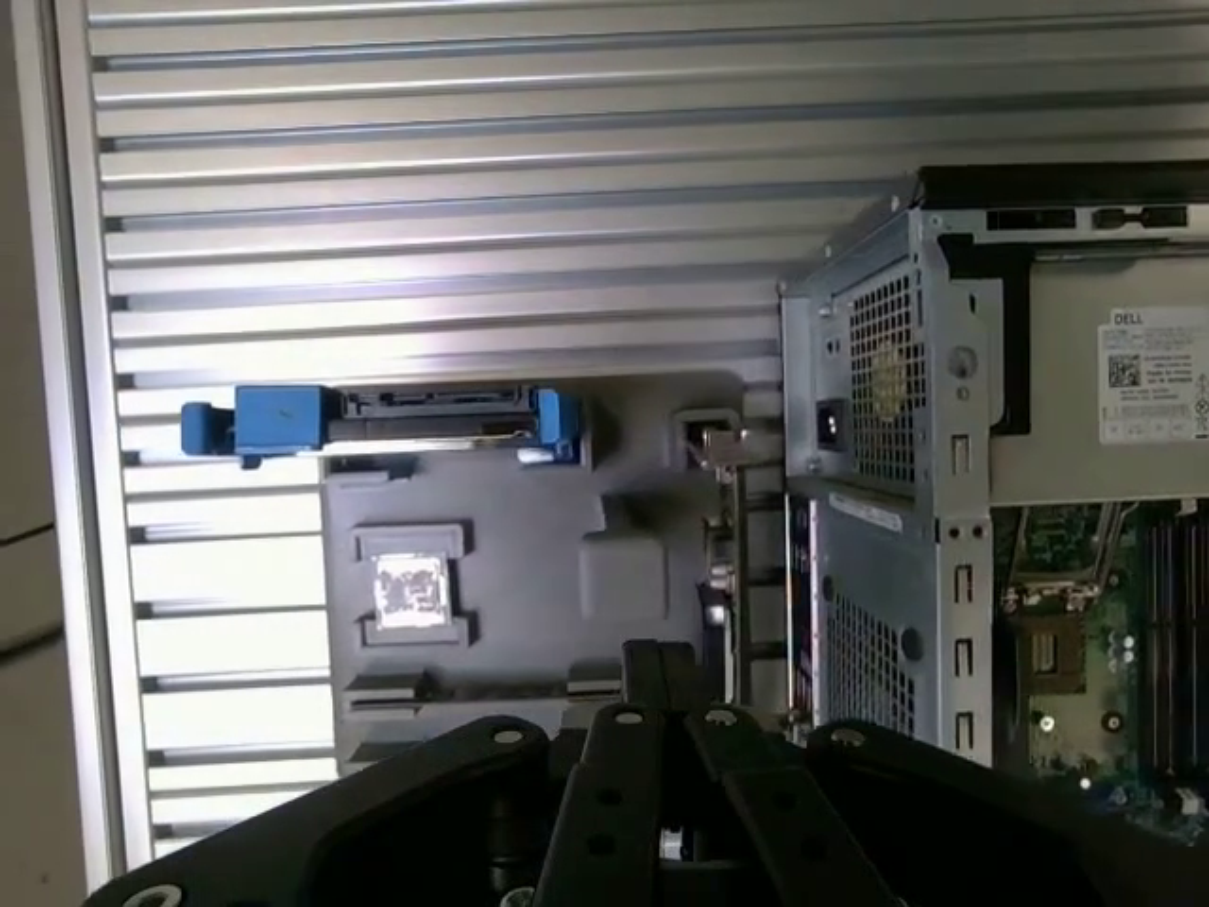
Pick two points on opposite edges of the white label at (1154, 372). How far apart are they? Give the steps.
Physical size: about 4.2 cm
Endpoints: (1154, 308), (1154, 443)
Size in pixels = 443 - 308 = 135 px
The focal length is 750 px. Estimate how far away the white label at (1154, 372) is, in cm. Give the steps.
Distance = focal length * physical size / size in pixels = 750 * 4.2 / 135 = 23.3 cm
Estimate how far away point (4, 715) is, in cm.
116.1
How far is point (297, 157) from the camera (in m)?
0.38
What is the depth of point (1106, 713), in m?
0.38
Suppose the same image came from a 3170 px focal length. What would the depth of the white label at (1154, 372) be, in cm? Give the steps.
Distance = focal length * physical size / size in pixels = 3170 * 4.2 / 135 = 98.6 cm
